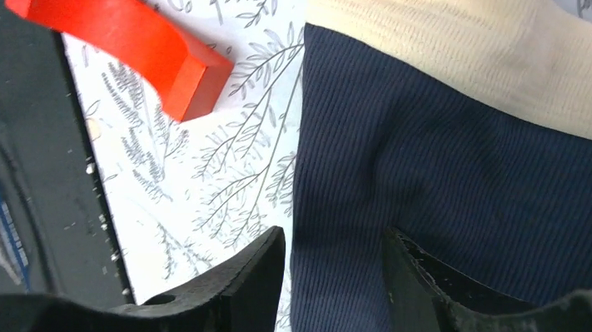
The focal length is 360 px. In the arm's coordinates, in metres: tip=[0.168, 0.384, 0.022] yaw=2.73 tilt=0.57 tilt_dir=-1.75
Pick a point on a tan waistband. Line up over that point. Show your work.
Tan waistband: at (581, 77)
Spot straight below the gripper: (332, 234)
Gap right in the picture ≈ 0.087 m
Gap up in the picture ≈ 0.062 m
Picture right, in the arm's axes = (cos(yaw), sin(yaw)) = (cos(2.73), sin(2.73)) = (-0.916, 0.400)
Picture up, in the arm's axes = (-sin(yaw), cos(yaw)) = (-0.400, -0.916)
Move = gap right · picture right + gap up · picture up = 0.087 · (-0.916, 0.400) + 0.062 · (-0.400, -0.916) = (-0.104, -0.022) m
Target = tip + move = (0.168, 0.384) + (-0.104, -0.022) = (0.064, 0.362) m
Distance to move = √((-0.104)² + (-0.022)²) = 0.106 m
Lined up before the move (within 0.02 m)? 0.106 ≥ 0.02, so no
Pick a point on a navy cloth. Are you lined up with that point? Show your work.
Navy cloth: at (544, 209)
Spot straight below the gripper: (332, 234)
Gap right in the picture ≈ 0.079 m
Gap up in the picture ≈ 0.016 m
Picture right, in the arm's axes = (cos(yaw), sin(yaw)) = (cos(2.73), sin(2.73)) = (-0.916, 0.400)
Picture up, in the arm's axes = (-sin(yaw), cos(yaw)) = (-0.400, -0.916)
Move = gap right · picture right + gap up · picture up = 0.079 · (-0.916, 0.400) + 0.016 · (-0.400, -0.916) = (-0.079, 0.017) m
Target = tip + move = (0.168, 0.384) + (-0.079, 0.017) = (0.089, 0.401) m
Distance to move = √((-0.079)² + 0.017²) = 0.081 m
Lined up (within 0.02 m)? 0.081 ≥ 0.02, so no
